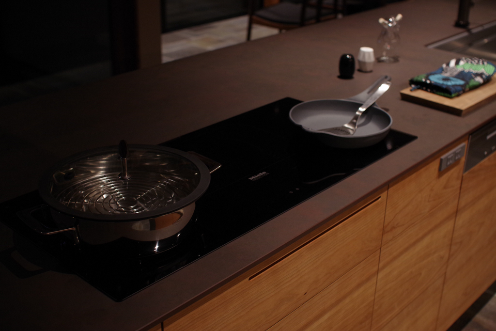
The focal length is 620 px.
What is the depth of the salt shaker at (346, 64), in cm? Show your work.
Edges: (347, 53), (346, 78)
Physical size ≈ 8.2 cm
Apparent size = √((347 - 346)² + (78 - 53)²) = 25 px
Depth = focal length × physical size / apparent size = 620 × 8.2 / 25 = 203.4 cm
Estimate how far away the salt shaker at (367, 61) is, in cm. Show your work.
Edges: (366, 46), (366, 72)
Physical size ≈ 8.5 cm
Apparent size = 72 - 46 = 26 px
Depth = focal length × physical size / apparent size = 620 × 8.5 / 26 = 202.7 cm
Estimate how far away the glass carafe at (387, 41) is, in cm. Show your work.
Edges: (390, 15), (387, 62)
Physical size ≈ 16.6 cm
Apparent size = √((390 - 387)² + (62 - 15)²) = 47 px
Depth = focal length × physical size / apparent size = 620 × 16.6 / 47 = 219.0 cm
